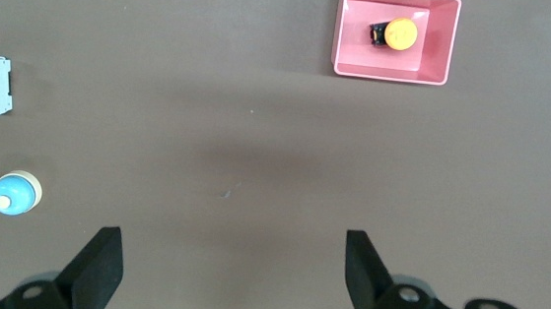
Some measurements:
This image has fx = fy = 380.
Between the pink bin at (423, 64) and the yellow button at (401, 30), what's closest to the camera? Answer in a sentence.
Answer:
The yellow button is the nearer one.
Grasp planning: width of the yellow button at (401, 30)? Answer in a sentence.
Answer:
My estimate is 4.0 cm.
